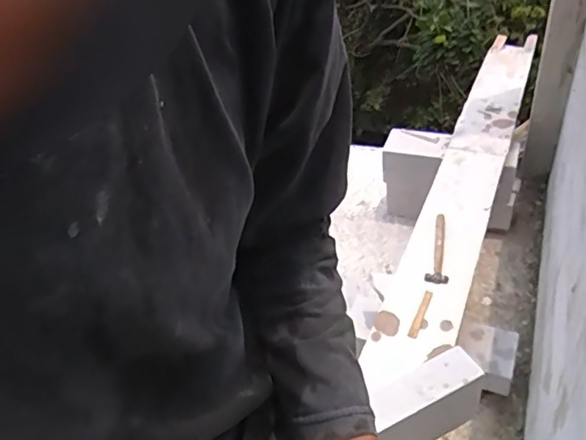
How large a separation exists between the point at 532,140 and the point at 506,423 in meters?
1.355

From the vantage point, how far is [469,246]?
1.858 m

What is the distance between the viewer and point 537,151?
258.0 centimetres

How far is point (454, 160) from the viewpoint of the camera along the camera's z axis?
2.206 meters

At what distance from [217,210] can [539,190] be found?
8.571ft

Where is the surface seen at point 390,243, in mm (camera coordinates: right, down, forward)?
(466, 110, 2574)

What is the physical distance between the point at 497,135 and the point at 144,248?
89.79 inches

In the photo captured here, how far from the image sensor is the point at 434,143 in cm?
234.0

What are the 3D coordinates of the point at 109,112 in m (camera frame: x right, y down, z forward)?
(-0.067, -0.039, 0.198)

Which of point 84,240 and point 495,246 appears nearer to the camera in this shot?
point 84,240

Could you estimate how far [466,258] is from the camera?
182.5 cm

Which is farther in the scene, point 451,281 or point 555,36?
point 555,36

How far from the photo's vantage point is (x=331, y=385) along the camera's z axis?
0.365m

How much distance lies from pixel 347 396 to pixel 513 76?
256.6cm

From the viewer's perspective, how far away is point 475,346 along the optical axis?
180.2 centimetres

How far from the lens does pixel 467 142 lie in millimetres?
2278

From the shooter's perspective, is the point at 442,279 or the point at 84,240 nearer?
the point at 84,240

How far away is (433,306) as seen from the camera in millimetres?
1692

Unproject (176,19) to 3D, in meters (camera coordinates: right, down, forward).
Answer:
(-0.046, -0.079, 0.213)

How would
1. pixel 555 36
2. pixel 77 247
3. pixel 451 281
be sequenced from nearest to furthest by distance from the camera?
pixel 77 247, pixel 451 281, pixel 555 36

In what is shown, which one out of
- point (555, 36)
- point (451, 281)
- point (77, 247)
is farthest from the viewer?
point (555, 36)

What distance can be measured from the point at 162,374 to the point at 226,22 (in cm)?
18.1

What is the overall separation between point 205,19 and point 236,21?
0.068ft
